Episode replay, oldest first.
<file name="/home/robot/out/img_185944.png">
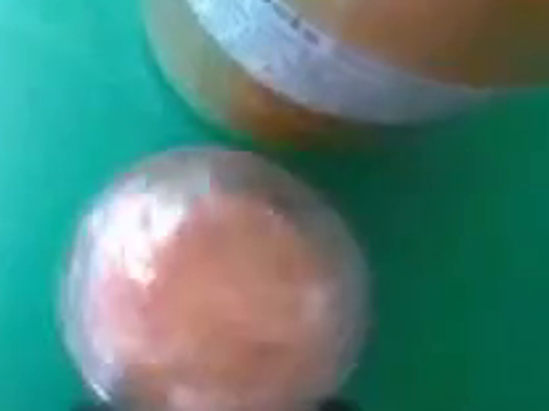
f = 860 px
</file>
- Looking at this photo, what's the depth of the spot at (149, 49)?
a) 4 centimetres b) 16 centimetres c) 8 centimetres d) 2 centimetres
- b
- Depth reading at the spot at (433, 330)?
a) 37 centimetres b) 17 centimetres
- b
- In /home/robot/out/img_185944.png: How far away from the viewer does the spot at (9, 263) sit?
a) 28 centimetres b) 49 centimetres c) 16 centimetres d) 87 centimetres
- c
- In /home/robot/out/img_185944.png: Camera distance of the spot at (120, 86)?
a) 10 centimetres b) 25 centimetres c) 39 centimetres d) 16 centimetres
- d
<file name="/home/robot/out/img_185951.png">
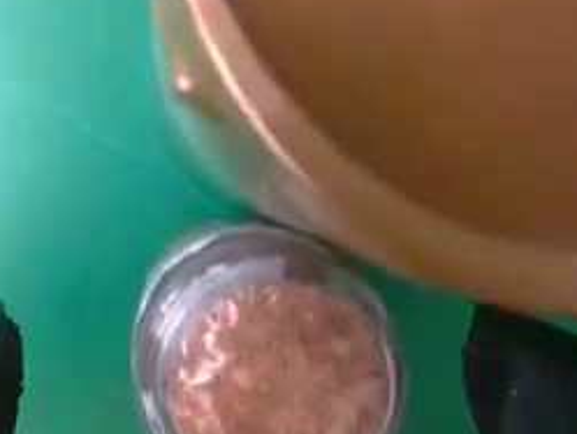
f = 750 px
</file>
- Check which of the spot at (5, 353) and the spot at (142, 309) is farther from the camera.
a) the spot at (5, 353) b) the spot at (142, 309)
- b
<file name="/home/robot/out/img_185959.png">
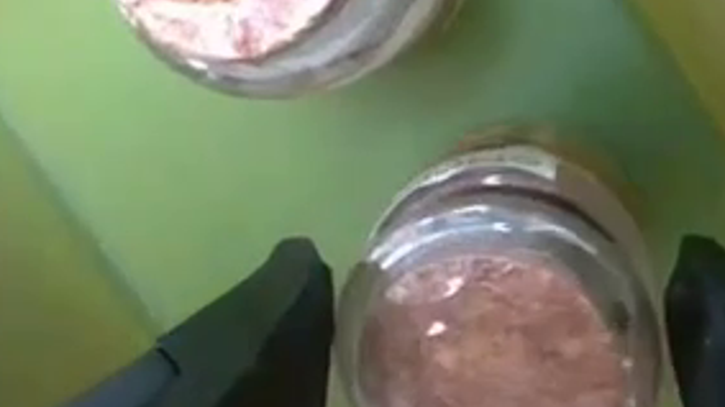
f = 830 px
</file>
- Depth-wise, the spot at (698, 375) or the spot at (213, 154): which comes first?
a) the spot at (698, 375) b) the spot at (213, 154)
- a
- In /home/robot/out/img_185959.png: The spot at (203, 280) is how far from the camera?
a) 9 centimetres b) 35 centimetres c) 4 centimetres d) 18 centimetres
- d
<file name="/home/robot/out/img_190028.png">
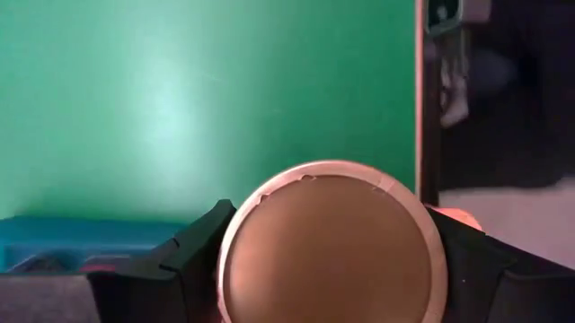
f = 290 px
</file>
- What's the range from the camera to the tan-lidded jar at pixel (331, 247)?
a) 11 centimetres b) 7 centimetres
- b
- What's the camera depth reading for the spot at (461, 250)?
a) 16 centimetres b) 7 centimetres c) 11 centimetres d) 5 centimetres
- b
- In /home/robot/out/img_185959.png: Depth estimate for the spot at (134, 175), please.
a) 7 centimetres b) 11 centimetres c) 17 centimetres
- c
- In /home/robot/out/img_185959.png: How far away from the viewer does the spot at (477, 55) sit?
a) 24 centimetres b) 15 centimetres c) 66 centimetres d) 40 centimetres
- b
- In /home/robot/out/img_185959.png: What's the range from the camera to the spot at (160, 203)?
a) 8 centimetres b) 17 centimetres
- b
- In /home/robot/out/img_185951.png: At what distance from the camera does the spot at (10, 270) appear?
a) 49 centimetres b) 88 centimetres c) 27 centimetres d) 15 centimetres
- d
